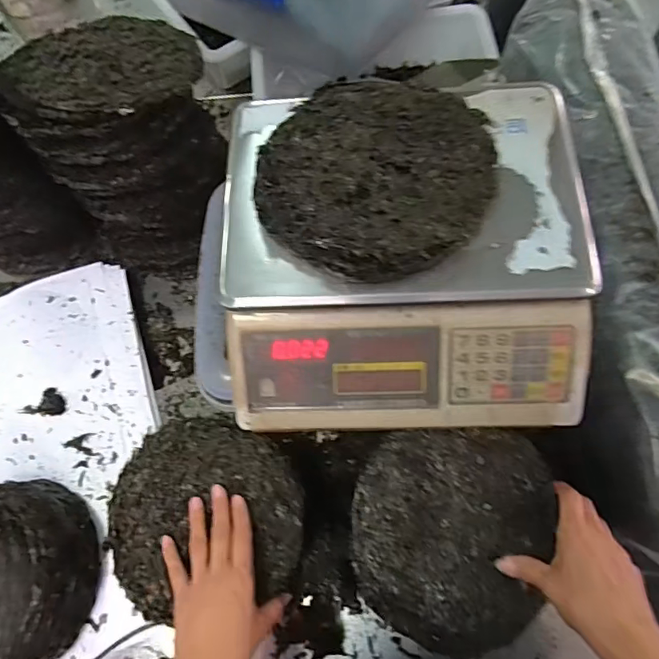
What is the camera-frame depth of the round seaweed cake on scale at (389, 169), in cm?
44.4
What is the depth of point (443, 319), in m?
0.435
